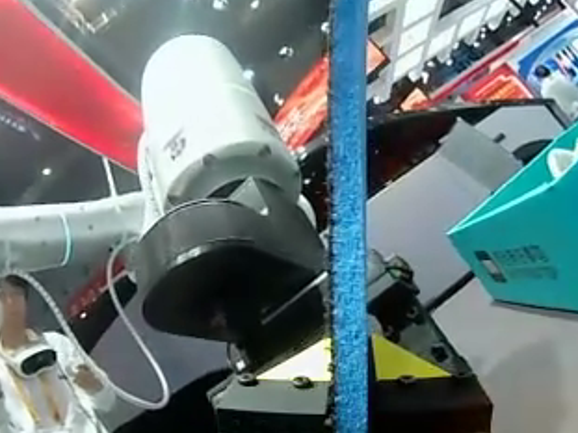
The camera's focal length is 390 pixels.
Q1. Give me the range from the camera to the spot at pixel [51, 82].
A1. 4826 mm.

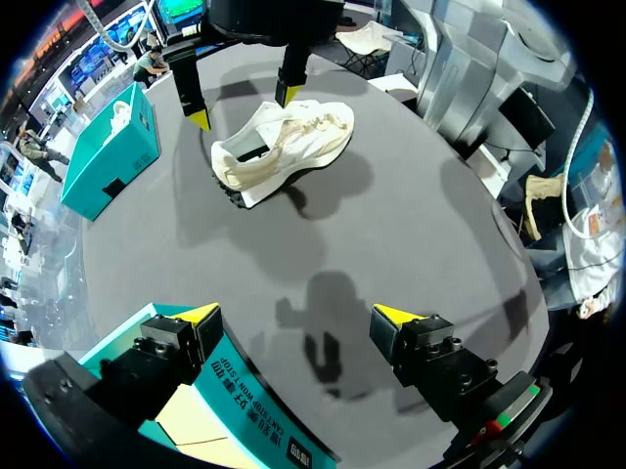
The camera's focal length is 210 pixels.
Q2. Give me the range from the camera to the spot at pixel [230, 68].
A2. 538 mm.

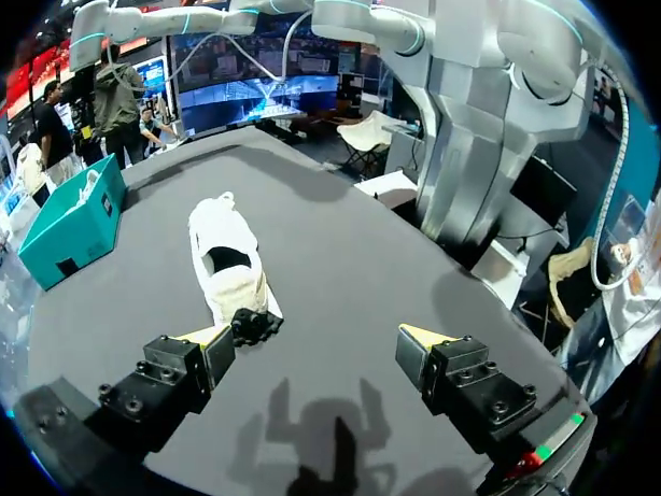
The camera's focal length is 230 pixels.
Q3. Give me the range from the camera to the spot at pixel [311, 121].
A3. 3536 mm.

